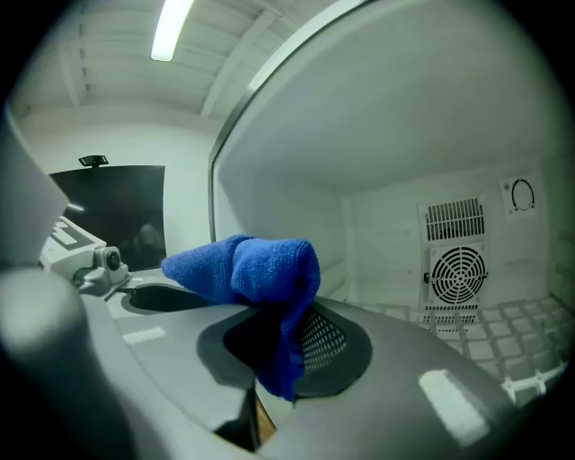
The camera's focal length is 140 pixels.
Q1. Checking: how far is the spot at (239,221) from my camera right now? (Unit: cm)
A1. 10.9 cm

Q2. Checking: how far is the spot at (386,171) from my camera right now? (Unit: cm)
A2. 12.5 cm

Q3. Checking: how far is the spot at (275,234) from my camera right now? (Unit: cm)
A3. 13.1 cm

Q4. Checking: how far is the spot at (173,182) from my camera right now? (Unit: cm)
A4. 109.1 cm

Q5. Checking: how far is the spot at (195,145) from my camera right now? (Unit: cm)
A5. 126.4 cm

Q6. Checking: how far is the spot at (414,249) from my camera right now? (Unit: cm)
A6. 15.6 cm

